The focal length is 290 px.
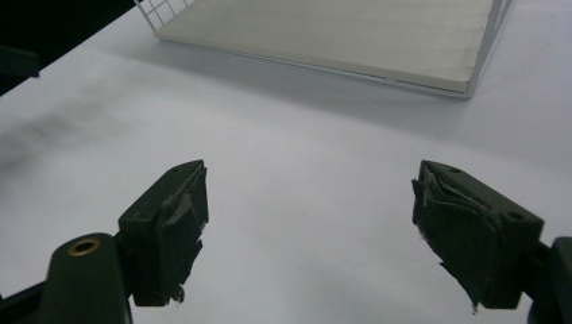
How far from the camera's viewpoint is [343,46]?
272 millimetres

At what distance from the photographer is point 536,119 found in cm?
19.2

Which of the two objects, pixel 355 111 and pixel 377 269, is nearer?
pixel 377 269

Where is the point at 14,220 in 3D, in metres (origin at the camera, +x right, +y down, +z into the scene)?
(-0.242, 0.053, 0.260)

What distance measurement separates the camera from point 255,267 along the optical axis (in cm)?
18.3

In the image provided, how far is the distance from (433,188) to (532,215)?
25mm

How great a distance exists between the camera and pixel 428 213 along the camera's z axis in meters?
0.089

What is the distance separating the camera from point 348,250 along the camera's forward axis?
0.572 ft

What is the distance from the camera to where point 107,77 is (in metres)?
0.380

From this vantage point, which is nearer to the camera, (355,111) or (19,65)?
(355,111)

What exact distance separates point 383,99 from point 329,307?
16.1 centimetres

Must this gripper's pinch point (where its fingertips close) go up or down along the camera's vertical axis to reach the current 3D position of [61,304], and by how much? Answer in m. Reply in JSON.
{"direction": "down", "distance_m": 0.018}

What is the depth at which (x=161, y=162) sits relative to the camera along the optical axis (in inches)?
10.24

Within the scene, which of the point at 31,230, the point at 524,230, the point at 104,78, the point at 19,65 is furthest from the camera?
the point at 104,78

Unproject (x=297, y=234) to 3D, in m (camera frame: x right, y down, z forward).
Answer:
(0.008, 0.047, 0.189)

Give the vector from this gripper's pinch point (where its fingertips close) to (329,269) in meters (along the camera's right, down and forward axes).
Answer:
(0.017, 0.056, 0.058)

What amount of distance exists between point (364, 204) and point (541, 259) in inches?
4.95

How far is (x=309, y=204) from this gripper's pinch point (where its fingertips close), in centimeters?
9.0

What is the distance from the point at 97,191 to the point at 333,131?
21.3 centimetres

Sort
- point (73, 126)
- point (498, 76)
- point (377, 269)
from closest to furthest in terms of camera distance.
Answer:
point (377, 269), point (498, 76), point (73, 126)

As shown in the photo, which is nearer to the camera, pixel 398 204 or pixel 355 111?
pixel 398 204

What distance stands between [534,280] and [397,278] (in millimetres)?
104

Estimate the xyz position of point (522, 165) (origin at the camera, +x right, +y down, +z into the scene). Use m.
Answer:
(0.144, 0.002, 0.177)

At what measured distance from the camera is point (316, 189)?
0.204m

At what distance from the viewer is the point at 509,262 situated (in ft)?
0.212

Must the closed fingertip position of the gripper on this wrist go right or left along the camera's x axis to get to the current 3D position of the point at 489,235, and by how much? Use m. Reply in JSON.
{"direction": "right", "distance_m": 0.038}
